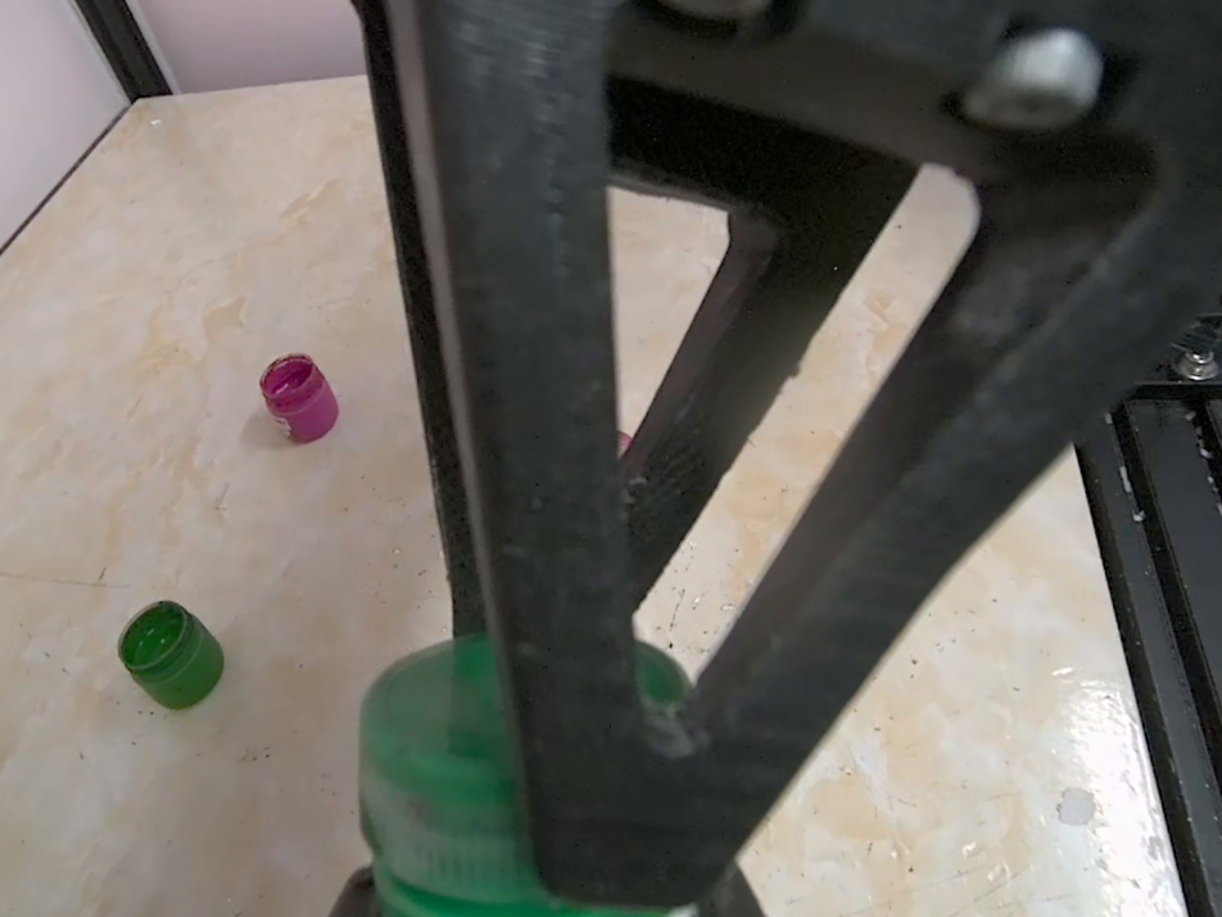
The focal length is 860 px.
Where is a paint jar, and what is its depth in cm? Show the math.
Position in the image: (173, 662)
Endpoints: (133, 617), (209, 692)
Span in the image = √((209 − 133)² + (692 − 617)²) = 107 px
Real span ≈ 4.5 cm
Depth = focal length × real span ÷ span in the image = 860 × 4.5 ÷ 107 = 36.2 cm
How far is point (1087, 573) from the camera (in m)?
0.33
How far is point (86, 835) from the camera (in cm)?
34.4
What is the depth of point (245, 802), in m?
0.34
